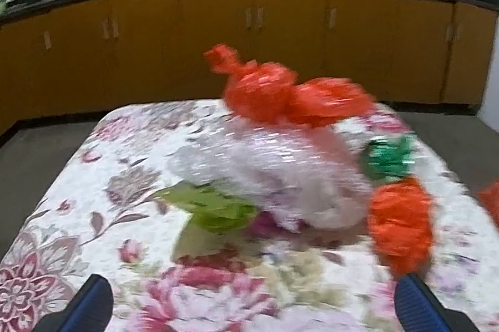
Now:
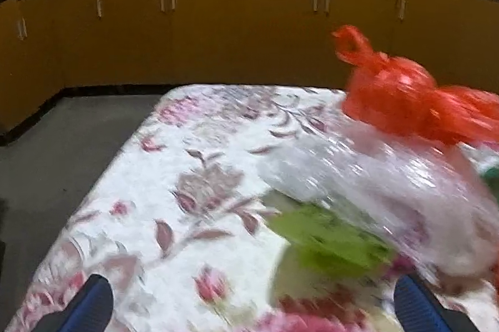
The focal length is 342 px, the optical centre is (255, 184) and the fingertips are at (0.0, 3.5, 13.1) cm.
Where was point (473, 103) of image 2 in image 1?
[325, 89]
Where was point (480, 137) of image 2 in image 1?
[336, 116]
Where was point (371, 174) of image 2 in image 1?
[239, 154]
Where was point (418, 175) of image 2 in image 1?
[278, 150]
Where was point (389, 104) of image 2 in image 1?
[253, 99]
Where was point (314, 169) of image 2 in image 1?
[199, 157]
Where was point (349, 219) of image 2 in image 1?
[229, 191]
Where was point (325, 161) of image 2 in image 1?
[205, 149]
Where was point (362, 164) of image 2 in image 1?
[233, 148]
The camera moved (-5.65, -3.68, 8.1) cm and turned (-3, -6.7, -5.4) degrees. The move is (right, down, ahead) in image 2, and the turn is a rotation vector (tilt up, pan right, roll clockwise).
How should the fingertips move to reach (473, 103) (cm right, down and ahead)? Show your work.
Same point in image 1: (325, 89)
Lens distortion: too large to triangulate
Depth by eye: about 22.5 cm
Right of the camera: about 17.3 cm
Down from the camera: about -6.4 cm
Offset = (right, down, depth) - fingertips = (17.3, -6.4, 22.5) - (0.0, 3.5, 13.1) = (17.3, -9.9, 9.4) cm
Would the fingertips close on that exact spot? no
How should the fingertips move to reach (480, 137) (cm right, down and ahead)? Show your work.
Same point in image 1: (336, 116)
Lens distortion: too large to triangulate
Depth by eye: about 21.6 cm
Right of the camera: about 17.1 cm
Down from the camera: about -3.5 cm
Offset = (right, down, depth) - fingertips = (17.1, -3.5, 21.6) - (0.0, 3.5, 13.1) = (17.1, -7.0, 8.5) cm
Would the fingertips close on that exact spot? no
